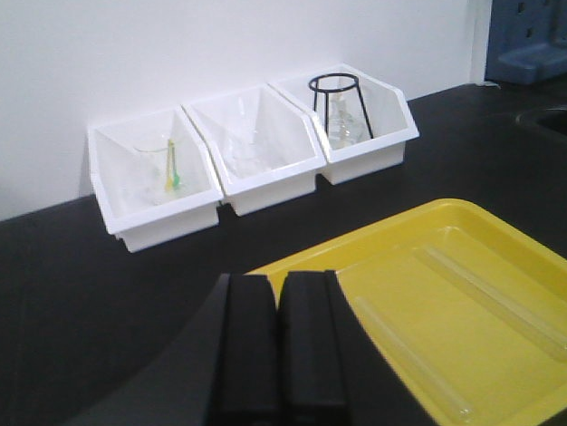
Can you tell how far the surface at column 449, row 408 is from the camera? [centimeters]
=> 38.3 cm
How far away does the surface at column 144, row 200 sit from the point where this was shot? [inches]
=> 28.1 in
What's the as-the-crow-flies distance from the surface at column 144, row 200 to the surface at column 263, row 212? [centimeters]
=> 20.2 cm
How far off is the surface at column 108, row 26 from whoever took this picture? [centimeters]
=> 64.9 cm
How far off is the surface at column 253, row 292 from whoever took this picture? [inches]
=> 4.4 in
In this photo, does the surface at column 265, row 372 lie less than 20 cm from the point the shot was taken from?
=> yep
